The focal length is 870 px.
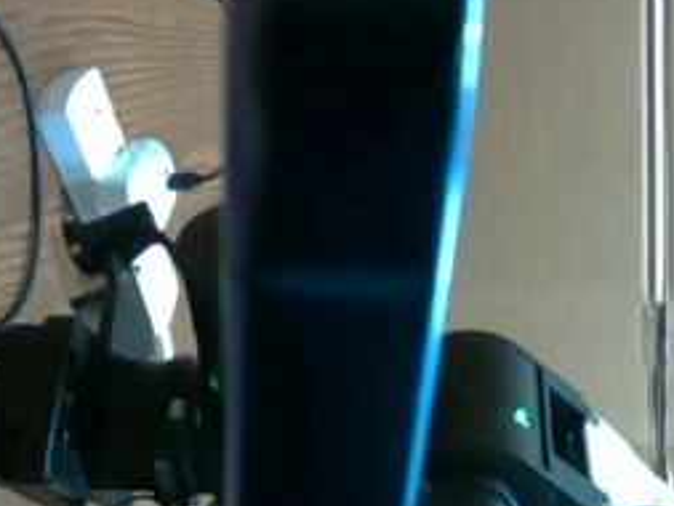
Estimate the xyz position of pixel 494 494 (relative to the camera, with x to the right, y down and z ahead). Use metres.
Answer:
(0.054, 0.084, 0.306)

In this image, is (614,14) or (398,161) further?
(614,14)

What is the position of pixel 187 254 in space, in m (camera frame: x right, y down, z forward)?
(-0.054, 0.000, 0.309)

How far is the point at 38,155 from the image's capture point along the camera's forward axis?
0.52 m

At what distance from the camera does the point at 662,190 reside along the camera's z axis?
973mm

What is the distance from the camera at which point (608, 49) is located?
3.112 ft

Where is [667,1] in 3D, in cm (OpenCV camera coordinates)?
(34.3, -26.3, 93.2)

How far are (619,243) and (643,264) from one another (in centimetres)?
3.5

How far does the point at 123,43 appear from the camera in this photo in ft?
2.14

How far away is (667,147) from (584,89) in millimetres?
108

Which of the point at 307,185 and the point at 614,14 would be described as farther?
the point at 614,14

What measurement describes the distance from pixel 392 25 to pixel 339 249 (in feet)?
0.04

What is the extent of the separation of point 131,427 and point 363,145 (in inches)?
12.45

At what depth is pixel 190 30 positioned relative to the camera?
2.635 feet

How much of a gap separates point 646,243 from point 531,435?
2.372ft

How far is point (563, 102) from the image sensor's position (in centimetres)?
96.7

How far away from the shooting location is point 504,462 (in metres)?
0.31

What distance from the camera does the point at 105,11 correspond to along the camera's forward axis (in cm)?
62.1

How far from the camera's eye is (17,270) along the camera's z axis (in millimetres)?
492

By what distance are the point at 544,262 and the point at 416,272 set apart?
987mm
